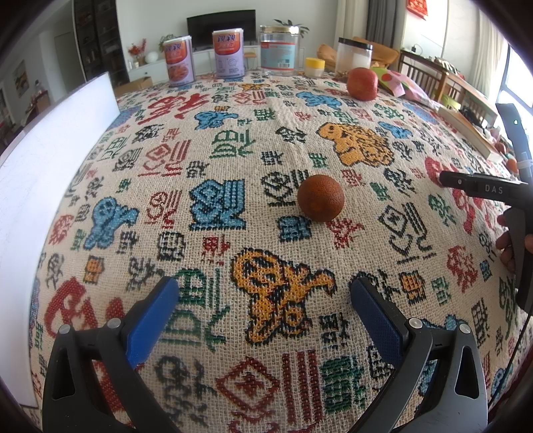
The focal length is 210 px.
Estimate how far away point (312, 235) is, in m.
0.132
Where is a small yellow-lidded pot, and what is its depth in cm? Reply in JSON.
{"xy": [315, 67], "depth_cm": 36.1}
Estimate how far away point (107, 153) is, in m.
0.208
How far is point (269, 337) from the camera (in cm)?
9.5
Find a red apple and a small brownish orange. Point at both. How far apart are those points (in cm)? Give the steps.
Red apple: at (362, 84), depth ~ 26.8 cm
Small brownish orange: at (320, 197), depth ~ 12.2 cm
Offset across the image ~ 25.9 cm
Depth offset = 26.8 - 12.2 = 14.6 cm
Distance = sqrt(offset across the image**2 + depth offset**2) = sqrt(25.9**2 + 14.6**2) = 29.7 cm
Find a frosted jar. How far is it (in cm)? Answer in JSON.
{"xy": [354, 55], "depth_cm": 32.6}
